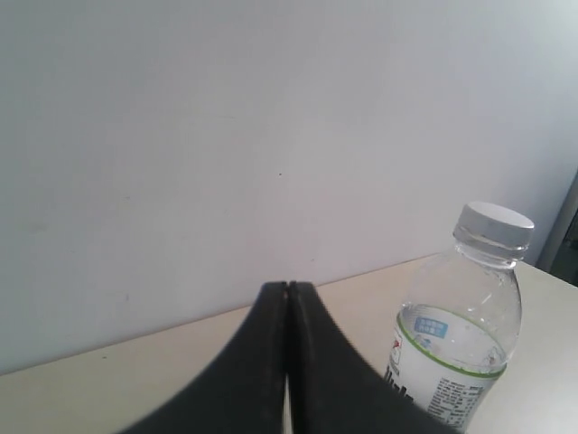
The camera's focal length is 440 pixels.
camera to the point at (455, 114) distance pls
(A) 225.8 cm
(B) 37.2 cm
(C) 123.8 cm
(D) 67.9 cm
(D) 67.9 cm
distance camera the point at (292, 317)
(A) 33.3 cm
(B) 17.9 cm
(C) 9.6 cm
(C) 9.6 cm
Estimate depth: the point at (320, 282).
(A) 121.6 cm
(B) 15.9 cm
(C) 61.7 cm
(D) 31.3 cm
(C) 61.7 cm
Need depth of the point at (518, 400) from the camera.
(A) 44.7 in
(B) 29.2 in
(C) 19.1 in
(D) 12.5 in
(C) 19.1 in
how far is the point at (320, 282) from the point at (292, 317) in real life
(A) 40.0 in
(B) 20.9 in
(B) 20.9 in
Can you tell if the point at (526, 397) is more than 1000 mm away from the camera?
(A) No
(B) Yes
(A) No
